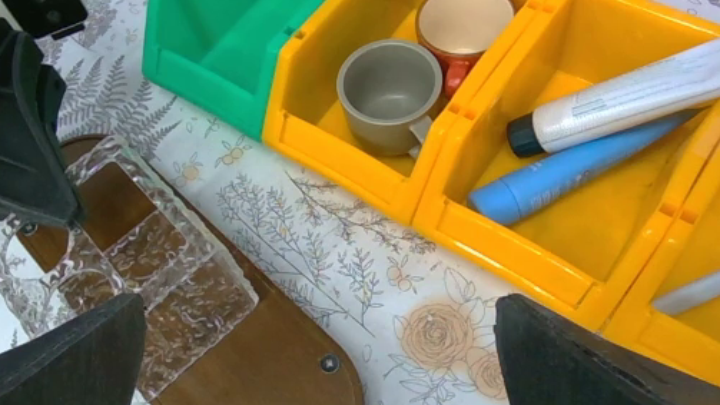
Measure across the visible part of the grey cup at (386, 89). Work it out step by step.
Actual size ≈ 7.2 cm
Opposite edges: (362, 142), (408, 42)
Size in pixels = √((408 − 362)² + (142 − 42)²) = 110 px
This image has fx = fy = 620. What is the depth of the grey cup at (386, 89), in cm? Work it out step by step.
Distance from the camera = focal length × actual size ÷ size in pixels = 620 × 7.2 ÷ 110 = 40.6 cm
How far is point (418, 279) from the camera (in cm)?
38.9
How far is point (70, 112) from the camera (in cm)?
50.2
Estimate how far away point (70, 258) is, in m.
0.315
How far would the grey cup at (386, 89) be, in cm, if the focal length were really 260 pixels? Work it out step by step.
Distance from the camera = focal length × actual size ÷ size in pixels = 260 × 7.2 ÷ 110 = 17.0 cm
